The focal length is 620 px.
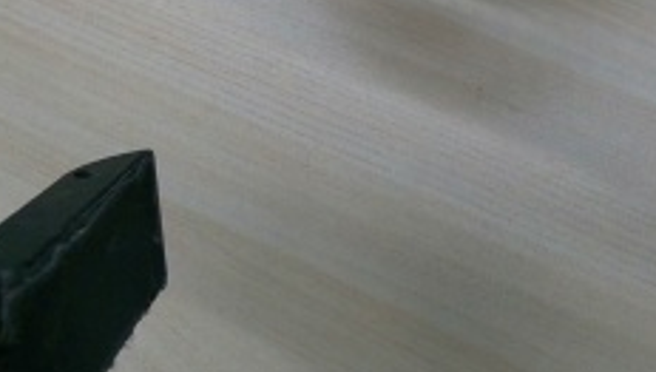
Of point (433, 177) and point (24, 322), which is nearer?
point (24, 322)

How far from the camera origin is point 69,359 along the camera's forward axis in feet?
0.242

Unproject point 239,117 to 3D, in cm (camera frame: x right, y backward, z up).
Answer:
(-2.4, -17.6, 2.0)

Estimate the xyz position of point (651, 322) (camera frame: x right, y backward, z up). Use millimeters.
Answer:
(83, -154, -35)

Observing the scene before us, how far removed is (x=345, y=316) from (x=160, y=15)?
10.3 centimetres

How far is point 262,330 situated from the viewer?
0.535 feet

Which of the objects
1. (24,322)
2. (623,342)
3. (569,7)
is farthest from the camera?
(569,7)

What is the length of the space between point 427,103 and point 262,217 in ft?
0.182

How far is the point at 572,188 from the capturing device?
16.3 centimetres

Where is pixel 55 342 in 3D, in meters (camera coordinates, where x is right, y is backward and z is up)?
(-0.029, -0.070, -0.017)

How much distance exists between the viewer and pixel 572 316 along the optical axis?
0.157 m

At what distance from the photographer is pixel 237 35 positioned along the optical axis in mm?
182

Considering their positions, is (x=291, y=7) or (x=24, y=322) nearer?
(x=24, y=322)

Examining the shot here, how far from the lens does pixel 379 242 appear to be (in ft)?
0.542

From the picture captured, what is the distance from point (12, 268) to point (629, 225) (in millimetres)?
147

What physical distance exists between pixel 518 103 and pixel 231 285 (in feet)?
0.304

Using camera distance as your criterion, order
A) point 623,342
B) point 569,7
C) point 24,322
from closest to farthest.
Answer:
point 24,322
point 623,342
point 569,7

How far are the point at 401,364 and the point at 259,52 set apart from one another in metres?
0.095

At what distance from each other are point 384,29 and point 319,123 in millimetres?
34

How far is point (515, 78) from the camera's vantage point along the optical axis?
0.172 meters

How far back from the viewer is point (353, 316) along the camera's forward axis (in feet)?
0.531

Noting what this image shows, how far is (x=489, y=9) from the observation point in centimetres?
17.7

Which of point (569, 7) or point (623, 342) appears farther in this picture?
point (569, 7)
